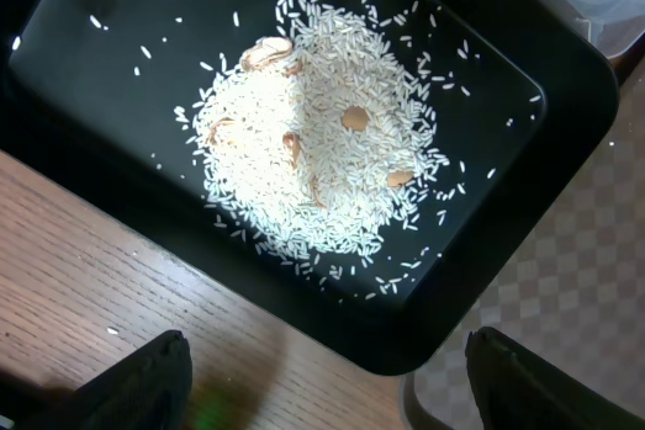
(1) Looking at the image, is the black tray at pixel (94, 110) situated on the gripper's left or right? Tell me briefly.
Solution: That's left.
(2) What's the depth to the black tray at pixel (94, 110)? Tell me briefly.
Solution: About 0.206 m.
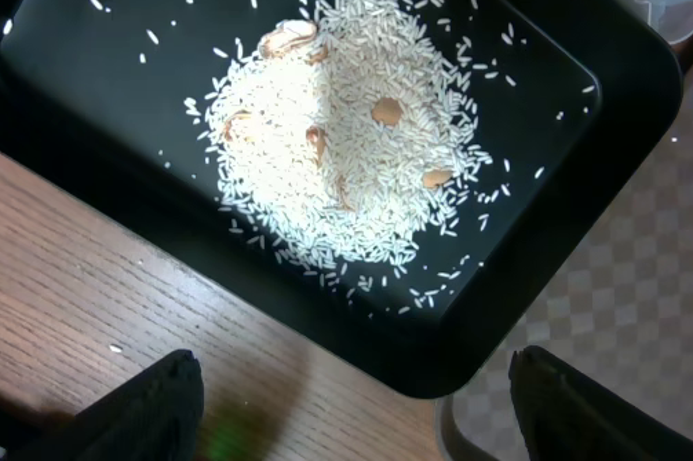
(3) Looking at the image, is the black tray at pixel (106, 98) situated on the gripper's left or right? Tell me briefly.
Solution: That's left.
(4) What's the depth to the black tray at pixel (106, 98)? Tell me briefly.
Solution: About 0.205 m.
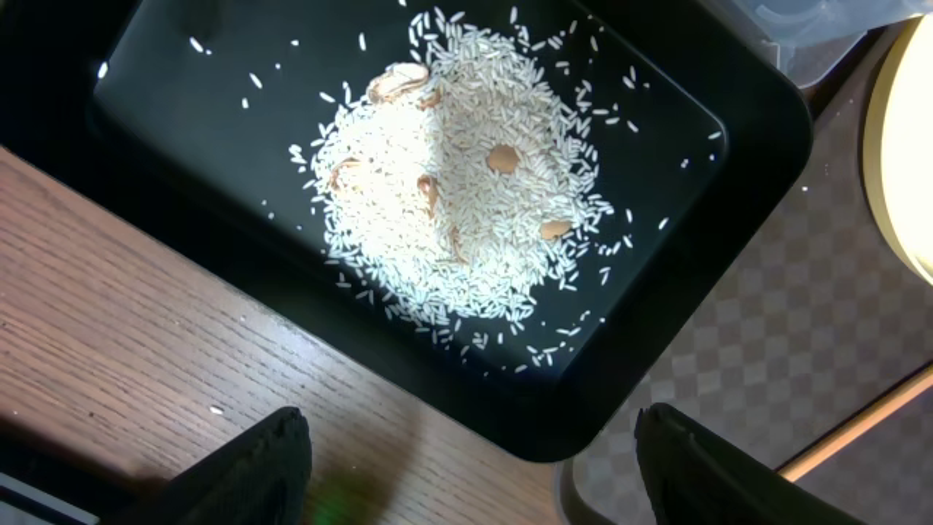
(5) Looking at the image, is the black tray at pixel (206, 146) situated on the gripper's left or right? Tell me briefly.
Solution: That's left.
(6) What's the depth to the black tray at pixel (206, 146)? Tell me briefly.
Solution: About 0.206 m.
